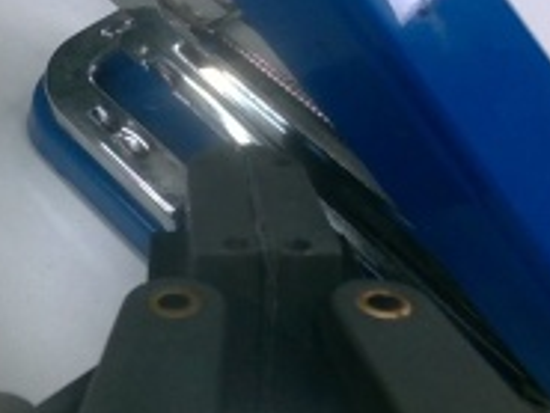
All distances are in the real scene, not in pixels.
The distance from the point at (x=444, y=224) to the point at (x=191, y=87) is 5 cm.
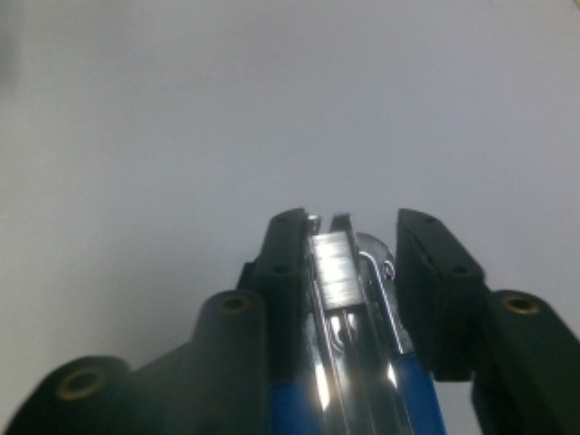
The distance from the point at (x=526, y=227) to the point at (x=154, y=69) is 20 cm.
